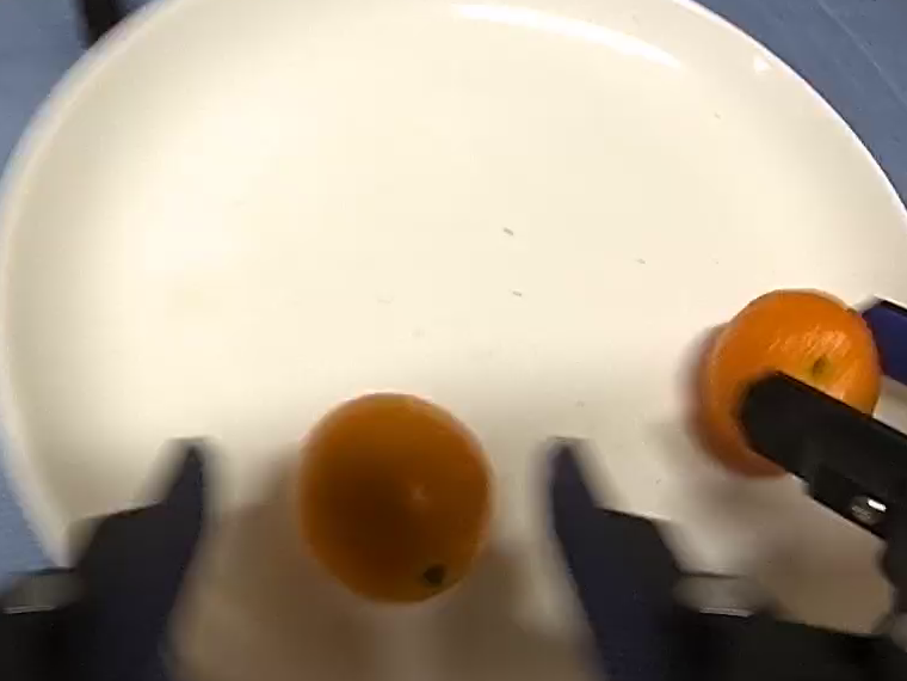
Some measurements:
Q: depth from camera for the orange at pixel (390, 478)
Report lengths in m. Format: JSON
A: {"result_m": 0.125}
Q: Ignore everything else; how wide is the orange at pixel (390, 478)? Report lengths in m. Format: JSON
A: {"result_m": 0.035}
Q: What depth does the camera see the white plate at? Report lengths in m. Format: JSON
A: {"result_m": 0.208}
